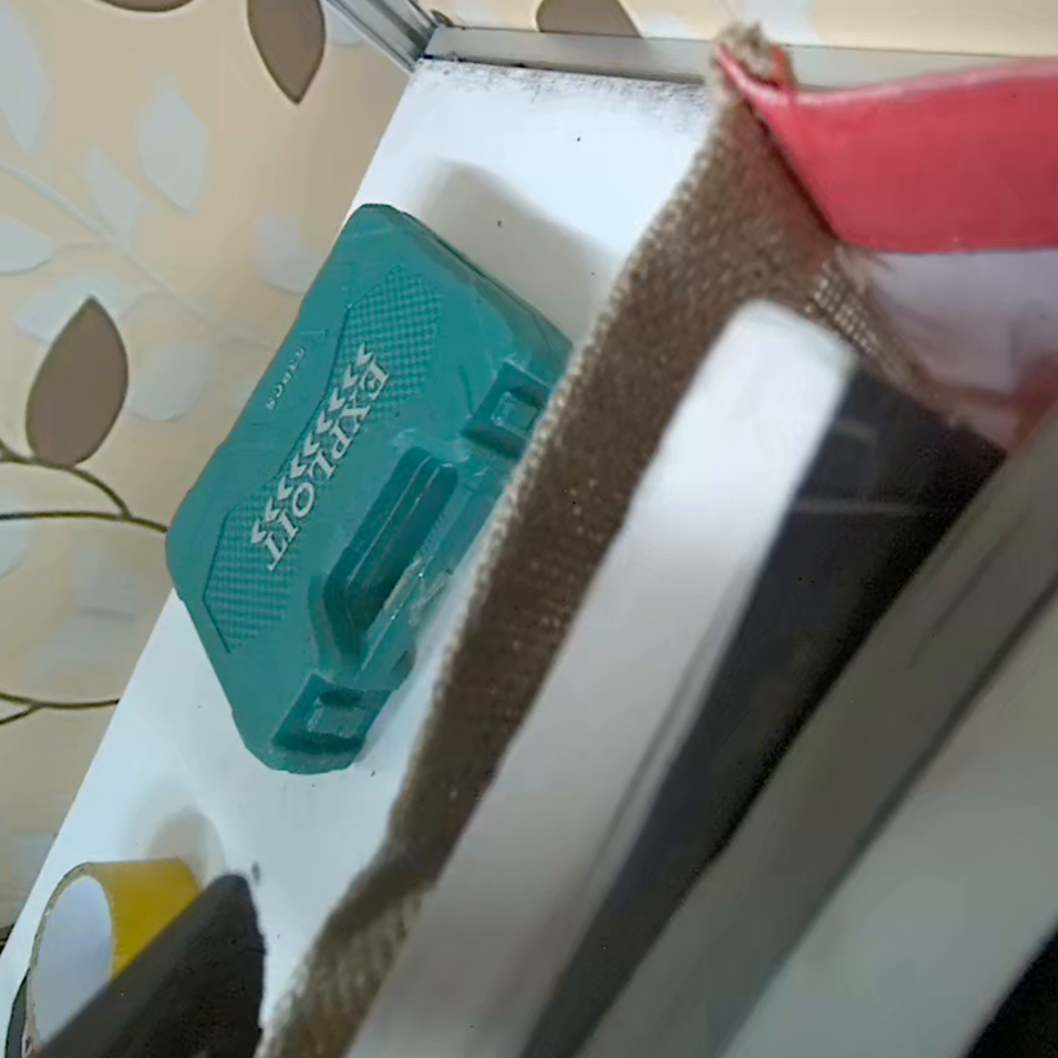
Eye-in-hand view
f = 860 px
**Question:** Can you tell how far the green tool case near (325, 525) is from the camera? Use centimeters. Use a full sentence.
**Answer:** From the viewpoint of this photo, the green tool case near (325, 525) is 45.0 centimeters away.

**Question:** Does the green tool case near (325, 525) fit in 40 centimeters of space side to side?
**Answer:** Yep.

